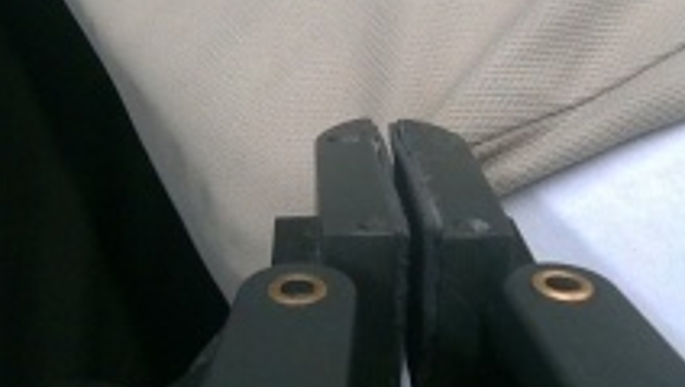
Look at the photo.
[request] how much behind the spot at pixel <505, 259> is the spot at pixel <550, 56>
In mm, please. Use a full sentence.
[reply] The camera's distance to the spot at pixel <550, 56> is greater than its distance to the spot at pixel <505, 259> by 46 millimeters.
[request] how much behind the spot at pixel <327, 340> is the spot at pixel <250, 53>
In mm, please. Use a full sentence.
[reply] The camera's distance to the spot at pixel <250, 53> is greater than its distance to the spot at pixel <327, 340> by 88 millimeters.
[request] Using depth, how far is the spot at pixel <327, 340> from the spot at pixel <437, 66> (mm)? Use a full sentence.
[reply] The actual distance between the spot at pixel <327, 340> and the spot at pixel <437, 66> is close to 80 millimeters.
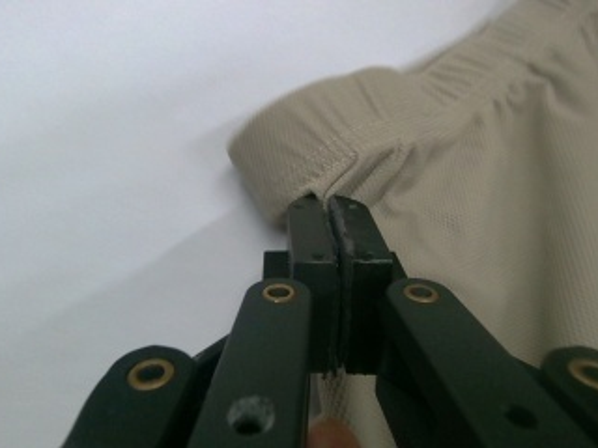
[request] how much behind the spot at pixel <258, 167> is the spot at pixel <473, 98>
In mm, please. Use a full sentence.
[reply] The camera's distance to the spot at pixel <473, 98> is greater than its distance to the spot at pixel <258, 167> by 68 millimeters.
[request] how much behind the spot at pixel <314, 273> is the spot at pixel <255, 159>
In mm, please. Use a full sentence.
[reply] The camera's distance to the spot at pixel <255, 159> is greater than its distance to the spot at pixel <314, 273> by 52 millimeters.
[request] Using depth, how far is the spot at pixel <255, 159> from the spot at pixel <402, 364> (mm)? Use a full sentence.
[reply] The actual distance between the spot at pixel <255, 159> and the spot at pixel <402, 364> is close to 83 millimeters.
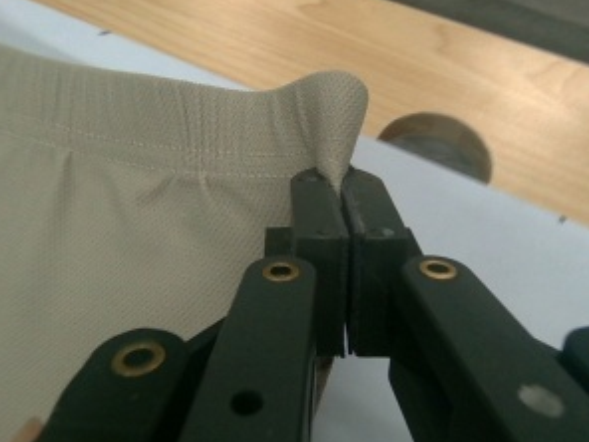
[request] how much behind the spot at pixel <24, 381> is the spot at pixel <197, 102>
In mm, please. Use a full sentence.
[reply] The camera's distance to the spot at pixel <197, 102> is greater than its distance to the spot at pixel <24, 381> by 34 millimeters.
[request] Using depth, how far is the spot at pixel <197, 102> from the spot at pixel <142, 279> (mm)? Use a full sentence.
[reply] The actual distance between the spot at pixel <197, 102> and the spot at pixel <142, 279> is close to 64 millimeters.
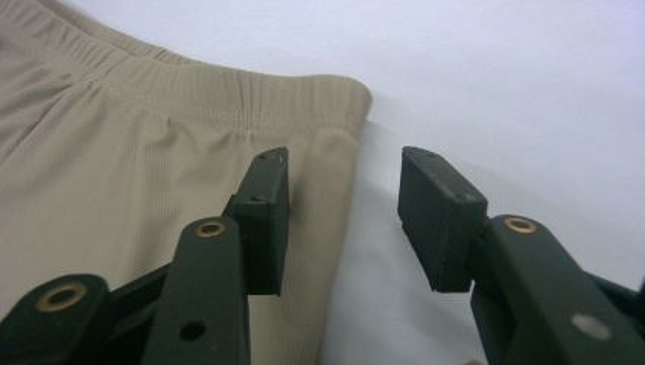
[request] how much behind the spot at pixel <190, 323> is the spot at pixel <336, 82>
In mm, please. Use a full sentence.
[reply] The camera's distance to the spot at pixel <336, 82> is greater than its distance to the spot at pixel <190, 323> by 87 millimeters.
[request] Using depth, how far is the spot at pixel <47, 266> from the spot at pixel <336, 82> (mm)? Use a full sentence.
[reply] The actual distance between the spot at pixel <47, 266> and the spot at pixel <336, 82> is close to 138 millimeters.
